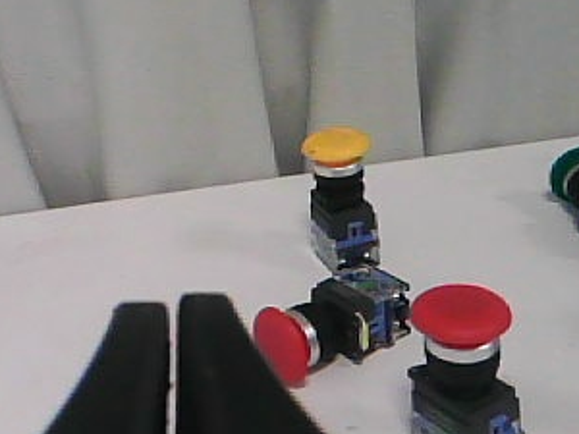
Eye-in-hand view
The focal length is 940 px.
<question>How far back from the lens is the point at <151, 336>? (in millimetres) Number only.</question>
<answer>107</answer>
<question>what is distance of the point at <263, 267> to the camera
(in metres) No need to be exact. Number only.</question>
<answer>0.58</answer>
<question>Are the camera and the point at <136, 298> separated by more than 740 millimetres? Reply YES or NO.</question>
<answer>NO</answer>
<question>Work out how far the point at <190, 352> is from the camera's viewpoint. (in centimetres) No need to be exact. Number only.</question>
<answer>10</answer>
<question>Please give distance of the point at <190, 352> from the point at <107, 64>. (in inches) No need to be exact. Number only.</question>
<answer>22</answer>
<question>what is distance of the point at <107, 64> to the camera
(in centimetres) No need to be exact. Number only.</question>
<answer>63</answer>
